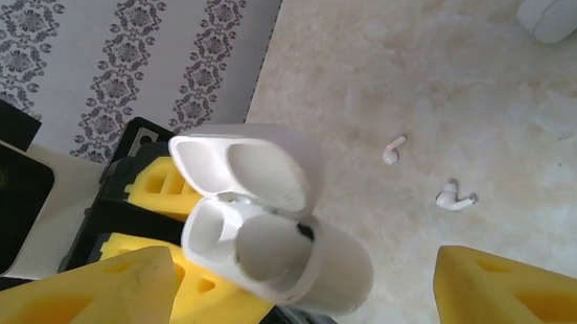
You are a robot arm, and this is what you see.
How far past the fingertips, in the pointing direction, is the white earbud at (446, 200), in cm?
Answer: That'd be 22.3 cm.
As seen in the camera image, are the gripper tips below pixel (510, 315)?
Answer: No.
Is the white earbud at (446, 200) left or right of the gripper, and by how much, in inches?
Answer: It comes to 5.0 in to the right.
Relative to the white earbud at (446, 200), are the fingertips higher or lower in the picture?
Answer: In the picture, the fingertips appear lower than the white earbud at (446, 200).
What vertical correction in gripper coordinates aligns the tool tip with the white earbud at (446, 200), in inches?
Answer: The gripper should go 6.2 in down.
